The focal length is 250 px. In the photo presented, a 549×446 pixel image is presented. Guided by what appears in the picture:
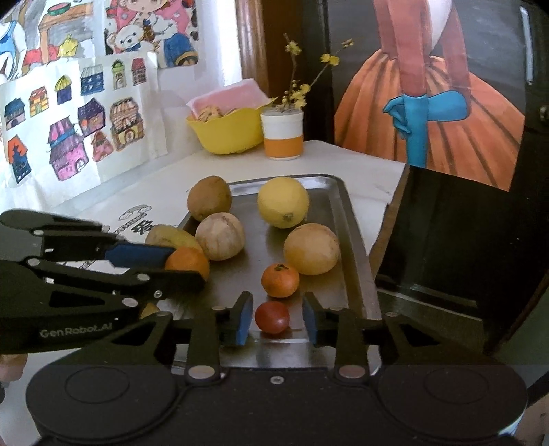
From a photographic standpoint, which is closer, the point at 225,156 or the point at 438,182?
the point at 225,156

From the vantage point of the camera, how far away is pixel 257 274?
23.5cm

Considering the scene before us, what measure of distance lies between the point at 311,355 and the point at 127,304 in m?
0.12

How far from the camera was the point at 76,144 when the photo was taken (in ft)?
1.13

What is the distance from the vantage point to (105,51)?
320 millimetres

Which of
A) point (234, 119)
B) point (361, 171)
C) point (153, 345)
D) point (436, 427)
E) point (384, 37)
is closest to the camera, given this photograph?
point (436, 427)

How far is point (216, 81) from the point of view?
1.968ft

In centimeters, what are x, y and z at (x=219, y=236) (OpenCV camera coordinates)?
(-5.4, 0.0, 23.8)

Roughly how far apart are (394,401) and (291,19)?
0.86m

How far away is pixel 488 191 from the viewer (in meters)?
0.57

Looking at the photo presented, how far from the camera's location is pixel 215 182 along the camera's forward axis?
1.014 feet

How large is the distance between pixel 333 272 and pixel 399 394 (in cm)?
17.7

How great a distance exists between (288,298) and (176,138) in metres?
0.52

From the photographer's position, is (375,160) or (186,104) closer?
(375,160)

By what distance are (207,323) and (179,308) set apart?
0.14 meters

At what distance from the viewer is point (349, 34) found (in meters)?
0.56

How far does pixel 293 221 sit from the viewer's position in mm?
267

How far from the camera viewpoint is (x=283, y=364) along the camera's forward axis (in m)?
0.15

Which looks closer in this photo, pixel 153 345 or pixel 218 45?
pixel 153 345

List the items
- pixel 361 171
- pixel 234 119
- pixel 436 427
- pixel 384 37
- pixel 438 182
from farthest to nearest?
pixel 438 182 → pixel 384 37 → pixel 234 119 → pixel 361 171 → pixel 436 427

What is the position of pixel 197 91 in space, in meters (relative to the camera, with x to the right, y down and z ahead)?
(-0.204, -0.374, 0.562)

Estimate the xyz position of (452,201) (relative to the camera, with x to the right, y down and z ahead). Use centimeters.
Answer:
(55.2, -10.9, 66.6)
